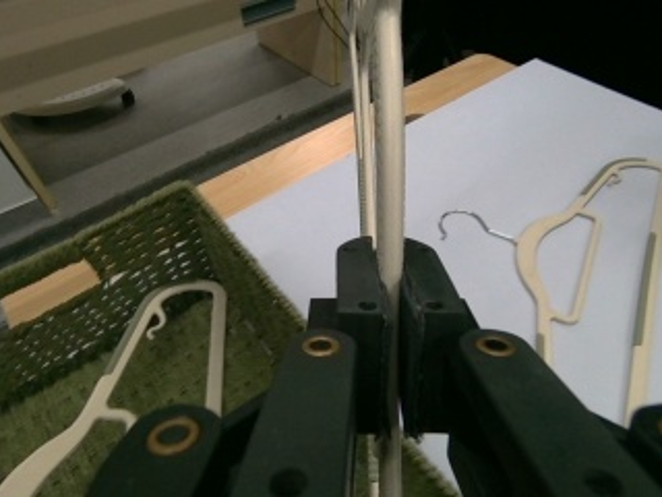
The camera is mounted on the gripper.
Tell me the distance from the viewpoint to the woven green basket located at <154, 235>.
approximately 352 mm

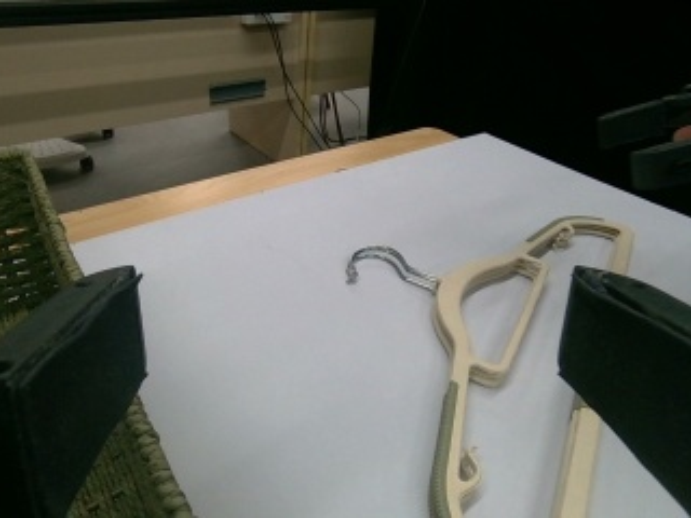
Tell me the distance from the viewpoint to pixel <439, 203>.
approximately 532 mm

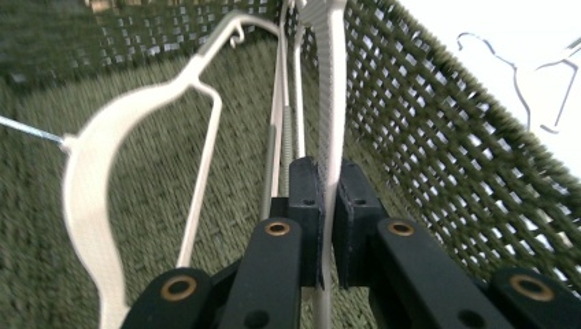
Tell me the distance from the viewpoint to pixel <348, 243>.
approximately 76 mm

